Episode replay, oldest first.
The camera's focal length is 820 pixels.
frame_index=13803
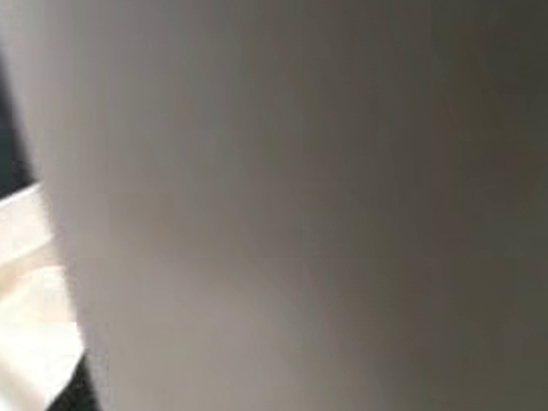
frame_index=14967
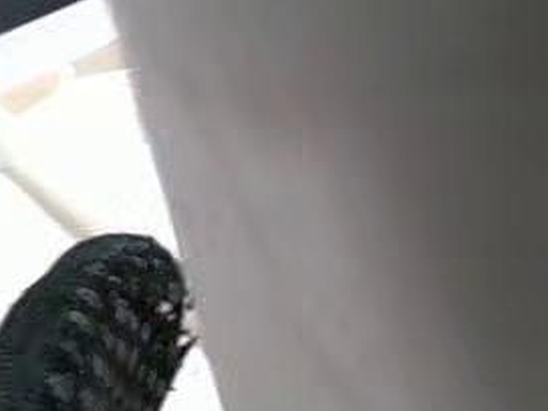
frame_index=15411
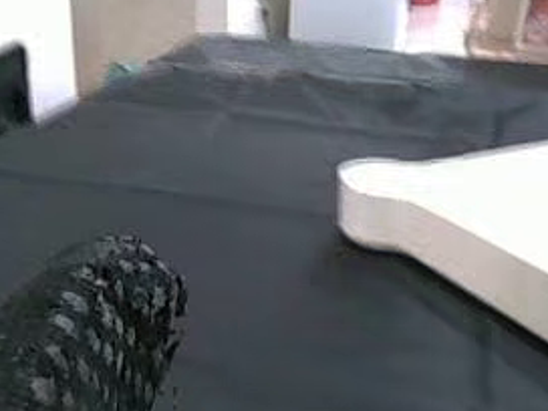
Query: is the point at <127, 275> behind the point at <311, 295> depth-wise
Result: no
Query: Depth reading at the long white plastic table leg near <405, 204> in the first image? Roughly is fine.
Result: about 47 mm
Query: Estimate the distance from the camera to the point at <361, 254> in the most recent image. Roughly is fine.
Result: about 412 mm
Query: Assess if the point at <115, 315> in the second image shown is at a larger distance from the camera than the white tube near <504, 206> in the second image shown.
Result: yes
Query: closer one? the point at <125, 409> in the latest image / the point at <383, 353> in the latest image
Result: the point at <125, 409> in the latest image
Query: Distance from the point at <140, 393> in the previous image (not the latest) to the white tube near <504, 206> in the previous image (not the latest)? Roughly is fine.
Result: about 42 mm
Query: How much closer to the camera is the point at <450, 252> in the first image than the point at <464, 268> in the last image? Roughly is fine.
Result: 319 mm
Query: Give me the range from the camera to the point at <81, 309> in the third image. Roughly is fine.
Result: about 79 mm
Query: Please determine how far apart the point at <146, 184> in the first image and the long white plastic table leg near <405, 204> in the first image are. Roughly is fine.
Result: about 16 mm
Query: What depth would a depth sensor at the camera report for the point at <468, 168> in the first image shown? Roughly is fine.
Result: about 46 mm
